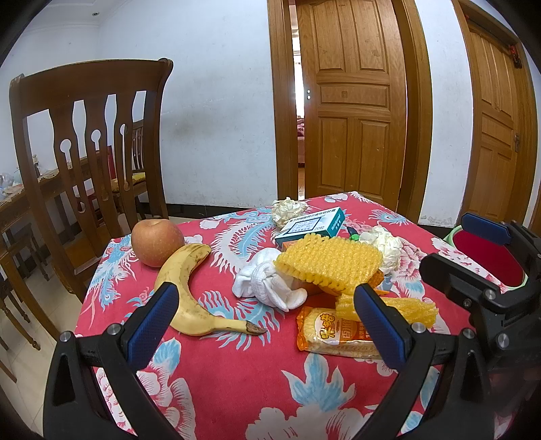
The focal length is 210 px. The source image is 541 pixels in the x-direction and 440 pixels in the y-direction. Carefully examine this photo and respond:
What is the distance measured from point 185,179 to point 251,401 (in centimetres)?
162.1

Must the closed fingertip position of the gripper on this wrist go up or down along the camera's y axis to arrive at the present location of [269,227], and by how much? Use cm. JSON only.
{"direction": "up", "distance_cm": 2.9}

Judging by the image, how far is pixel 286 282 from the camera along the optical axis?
17.9 centimetres

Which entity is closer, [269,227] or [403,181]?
[269,227]

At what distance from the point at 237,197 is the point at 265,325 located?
1349mm

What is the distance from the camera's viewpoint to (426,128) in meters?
0.862

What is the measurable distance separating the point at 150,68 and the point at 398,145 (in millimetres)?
1458

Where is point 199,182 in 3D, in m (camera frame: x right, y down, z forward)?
(-0.517, -0.315, 1.501)

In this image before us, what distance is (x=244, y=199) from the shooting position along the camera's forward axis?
4.823 ft

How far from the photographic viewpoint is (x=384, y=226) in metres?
0.331

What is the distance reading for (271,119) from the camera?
3.772 feet

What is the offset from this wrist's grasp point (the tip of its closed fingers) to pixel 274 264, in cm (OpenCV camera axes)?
(0.6, 0.4, 6.2)

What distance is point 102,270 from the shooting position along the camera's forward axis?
0.247 meters

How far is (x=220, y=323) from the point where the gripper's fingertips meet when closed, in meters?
0.077

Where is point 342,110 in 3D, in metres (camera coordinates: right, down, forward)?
(0.547, -0.831, 1.287)

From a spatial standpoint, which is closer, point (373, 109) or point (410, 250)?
point (410, 250)

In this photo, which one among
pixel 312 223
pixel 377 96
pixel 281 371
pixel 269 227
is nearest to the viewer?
pixel 281 371

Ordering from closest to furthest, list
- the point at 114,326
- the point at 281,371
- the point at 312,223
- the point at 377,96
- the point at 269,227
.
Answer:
the point at 114,326
the point at 281,371
the point at 312,223
the point at 269,227
the point at 377,96

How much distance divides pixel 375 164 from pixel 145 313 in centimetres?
157.7

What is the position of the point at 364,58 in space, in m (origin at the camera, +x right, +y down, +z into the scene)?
(0.682, -1.164, 0.988)

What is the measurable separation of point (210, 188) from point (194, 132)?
43.8cm

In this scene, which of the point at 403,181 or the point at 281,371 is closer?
the point at 281,371

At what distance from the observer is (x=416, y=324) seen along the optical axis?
0.064 m

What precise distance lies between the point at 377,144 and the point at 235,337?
4.949ft

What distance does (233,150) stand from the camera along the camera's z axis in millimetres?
1315

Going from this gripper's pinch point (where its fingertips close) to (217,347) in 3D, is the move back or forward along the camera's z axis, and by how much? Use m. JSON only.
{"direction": "forward", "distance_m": 0.028}

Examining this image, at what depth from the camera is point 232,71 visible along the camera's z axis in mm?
1051
